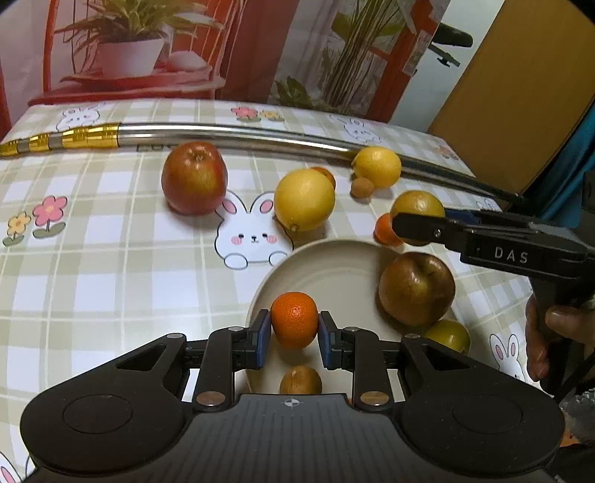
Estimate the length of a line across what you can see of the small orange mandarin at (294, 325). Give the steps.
True size: about 3.2 cm
Endpoints: (293, 292), (296, 349)
Apparent size = sqrt((296 - 293)^2 + (349 - 292)^2) = 57 px
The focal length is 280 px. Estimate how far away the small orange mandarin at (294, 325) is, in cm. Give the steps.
Distance = focal length * true size / apparent size = 280 * 3.2 / 57 = 15.7 cm
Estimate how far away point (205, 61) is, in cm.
46.4
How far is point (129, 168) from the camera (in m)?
0.248
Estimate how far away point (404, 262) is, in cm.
20.5
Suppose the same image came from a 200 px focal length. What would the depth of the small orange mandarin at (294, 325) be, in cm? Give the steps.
Distance = focal length * true size / apparent size = 200 * 3.2 / 57 = 11.2 cm
